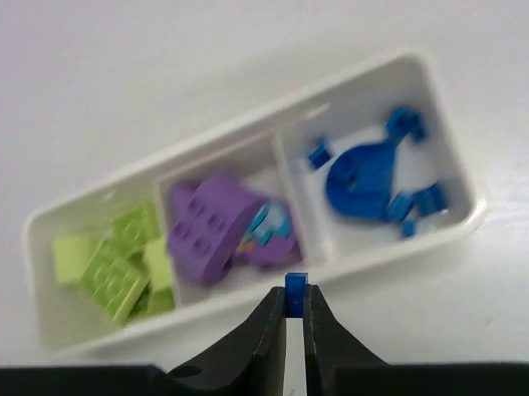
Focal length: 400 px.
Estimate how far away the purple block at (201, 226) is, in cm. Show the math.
Actual size ~ 6.3 cm
Edge pixels: (178, 270), (229, 174)
Size in the image = sqrt((229 - 178)**2 + (270 - 174)**2) = 109 px
Depth = focal length * actual size / size in the image = 400 * 6.3 / 109 = 23.1 cm
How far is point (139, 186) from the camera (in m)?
0.250
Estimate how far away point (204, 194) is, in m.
0.221
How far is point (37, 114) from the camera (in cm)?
35.6
